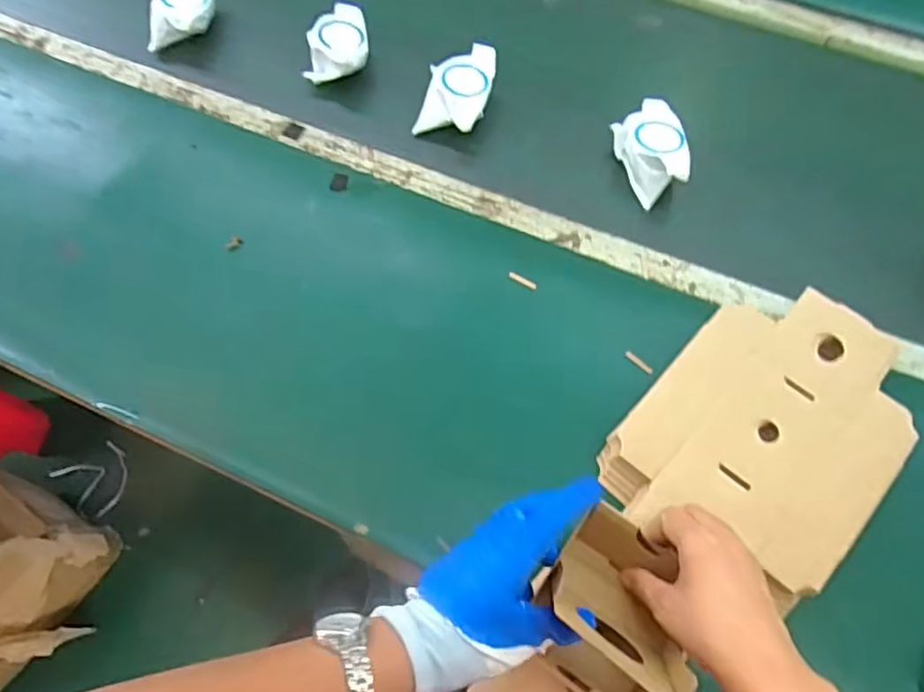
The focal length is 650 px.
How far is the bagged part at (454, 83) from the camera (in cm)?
76.9
